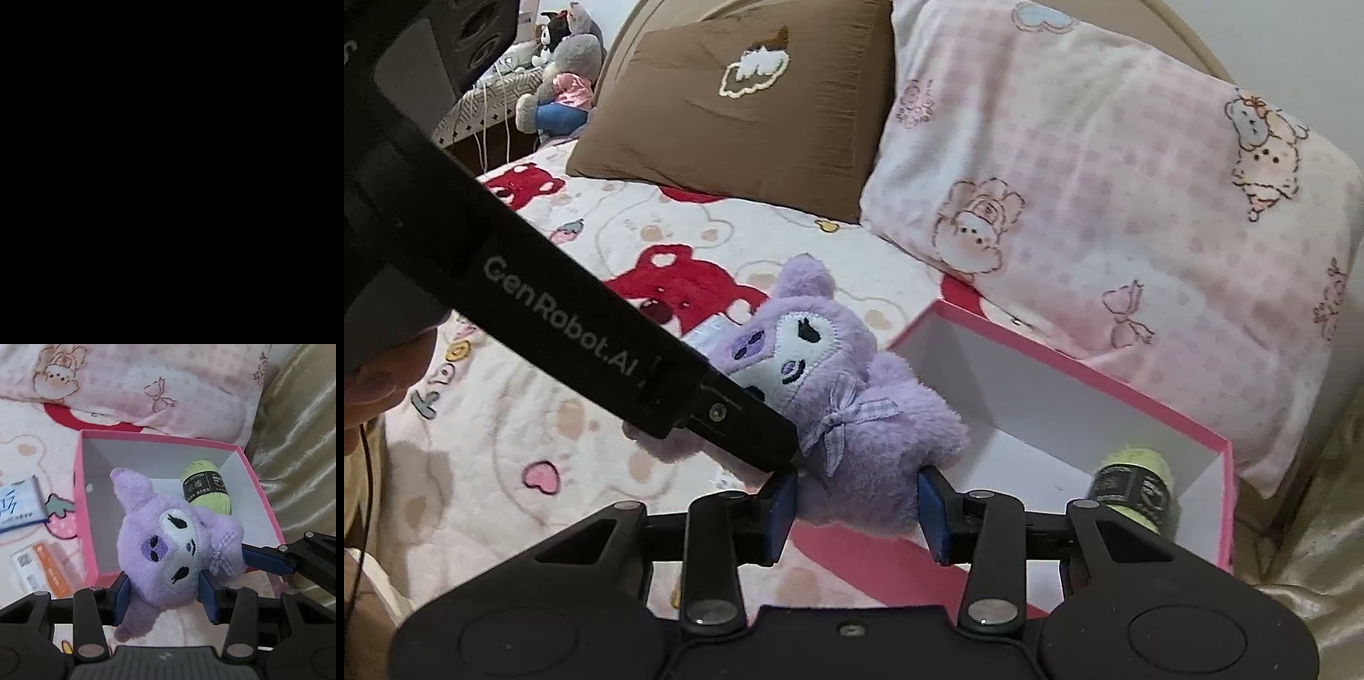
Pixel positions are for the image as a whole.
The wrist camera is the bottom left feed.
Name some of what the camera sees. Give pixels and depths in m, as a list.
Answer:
- pink checked pillow (127,358): 0.425 m
- white-and-orange carton (42,570): 0.284 m
- blue tissue pack (6,509): 0.314 m

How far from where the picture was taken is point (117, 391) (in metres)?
0.458

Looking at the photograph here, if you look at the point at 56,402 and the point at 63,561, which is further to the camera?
the point at 56,402

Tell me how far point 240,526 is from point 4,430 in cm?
44.1

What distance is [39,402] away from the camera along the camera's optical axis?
17.32 inches

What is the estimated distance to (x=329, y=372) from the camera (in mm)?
578

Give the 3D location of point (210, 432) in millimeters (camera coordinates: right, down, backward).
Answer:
(93, -177, -542)

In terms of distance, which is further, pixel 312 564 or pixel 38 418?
pixel 38 418

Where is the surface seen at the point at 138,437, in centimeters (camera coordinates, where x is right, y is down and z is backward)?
(-4.3, -11.0, -36.1)

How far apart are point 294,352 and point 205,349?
0.467m

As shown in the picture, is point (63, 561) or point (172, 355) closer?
point (63, 561)

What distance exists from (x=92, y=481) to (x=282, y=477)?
0.675m

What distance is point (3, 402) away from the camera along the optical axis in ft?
1.334

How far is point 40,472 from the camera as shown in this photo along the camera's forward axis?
1.245ft

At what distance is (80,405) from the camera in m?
0.470

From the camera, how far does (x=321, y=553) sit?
0.161 m

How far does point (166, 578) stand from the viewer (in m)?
0.131

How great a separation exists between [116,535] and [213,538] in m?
0.241
